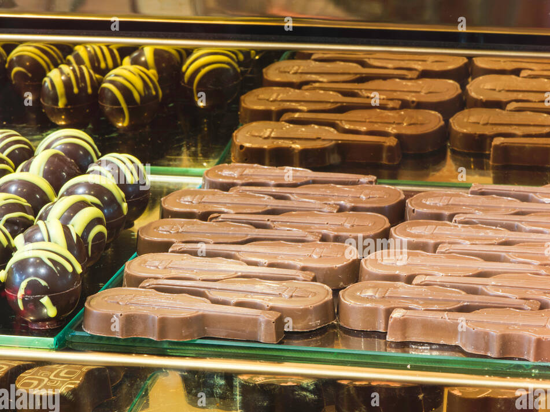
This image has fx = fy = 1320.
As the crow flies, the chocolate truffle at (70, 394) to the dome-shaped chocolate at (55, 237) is 0.06 metres.
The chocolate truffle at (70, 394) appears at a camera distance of 0.51 metres.
